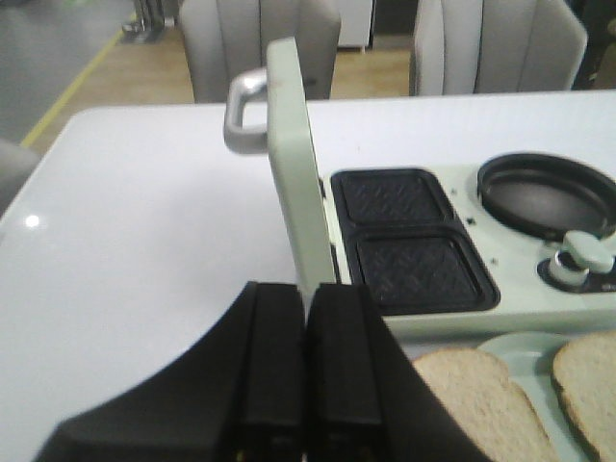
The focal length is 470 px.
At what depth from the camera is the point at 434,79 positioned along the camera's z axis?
1.316 m

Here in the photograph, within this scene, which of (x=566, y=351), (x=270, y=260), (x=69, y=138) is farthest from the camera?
(x=69, y=138)

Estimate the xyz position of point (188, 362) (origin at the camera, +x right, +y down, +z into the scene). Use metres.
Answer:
(-0.021, 0.026, 0.081)

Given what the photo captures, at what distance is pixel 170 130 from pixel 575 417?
70.7 centimetres

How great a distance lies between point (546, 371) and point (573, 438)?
2.50 inches

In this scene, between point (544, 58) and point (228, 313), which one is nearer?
point (228, 313)

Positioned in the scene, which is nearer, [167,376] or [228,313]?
[167,376]

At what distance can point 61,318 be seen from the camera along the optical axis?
502mm

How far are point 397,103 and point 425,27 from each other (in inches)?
17.41

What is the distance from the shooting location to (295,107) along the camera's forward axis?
358mm

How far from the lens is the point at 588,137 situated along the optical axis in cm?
81.4

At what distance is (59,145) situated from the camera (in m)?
0.778

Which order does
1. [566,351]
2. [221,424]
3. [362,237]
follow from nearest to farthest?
1. [221,424]
2. [566,351]
3. [362,237]

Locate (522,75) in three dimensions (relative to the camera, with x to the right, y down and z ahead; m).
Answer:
(0.611, -0.384, 1.363)

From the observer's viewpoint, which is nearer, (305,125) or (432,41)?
(305,125)

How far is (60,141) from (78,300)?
377 mm

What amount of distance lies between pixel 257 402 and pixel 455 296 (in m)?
0.408

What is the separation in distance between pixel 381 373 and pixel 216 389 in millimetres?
28

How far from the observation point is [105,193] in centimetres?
67.7

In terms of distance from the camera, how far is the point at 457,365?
0.418 m

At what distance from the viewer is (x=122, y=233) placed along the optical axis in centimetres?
61.0

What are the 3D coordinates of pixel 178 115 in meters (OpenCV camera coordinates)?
(-0.240, -0.173, 0.874)

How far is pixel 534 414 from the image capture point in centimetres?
38.1
